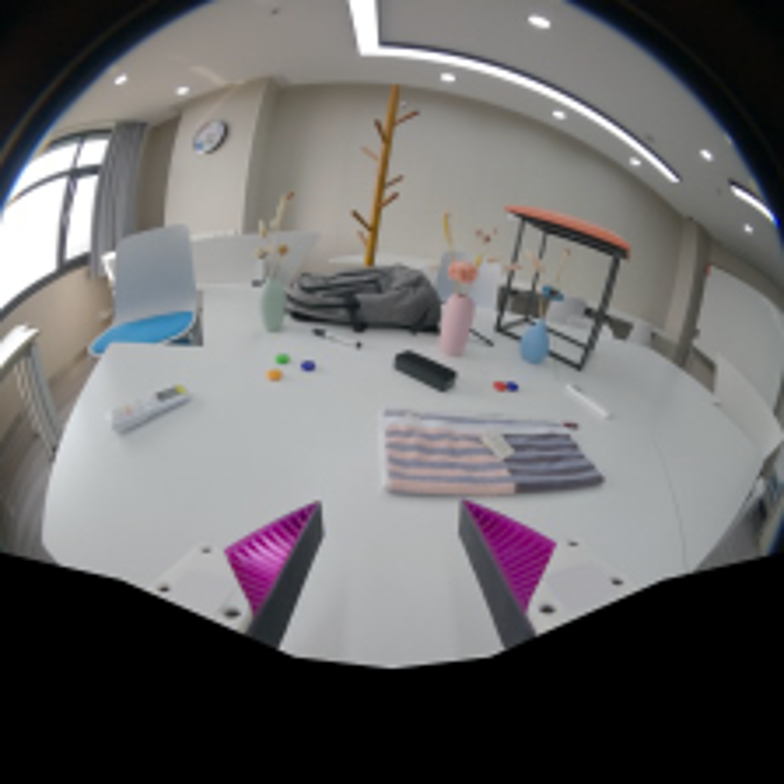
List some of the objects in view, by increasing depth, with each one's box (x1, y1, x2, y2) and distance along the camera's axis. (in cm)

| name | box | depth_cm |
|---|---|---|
| striped folded towel | [382, 410, 606, 497] | 41.9 |
| green vase | [259, 276, 287, 332] | 71.0 |
| pink vase | [441, 294, 476, 357] | 72.0 |
| blue vase | [518, 318, 550, 364] | 79.2 |
| gray backpack | [287, 266, 441, 332] | 81.8 |
| blue white chair | [88, 224, 196, 357] | 92.3 |
| blue white chair | [434, 252, 500, 312] | 173.4 |
| blue white chair | [546, 298, 584, 326] | 227.3 |
| blue white chair | [626, 318, 654, 346] | 238.9 |

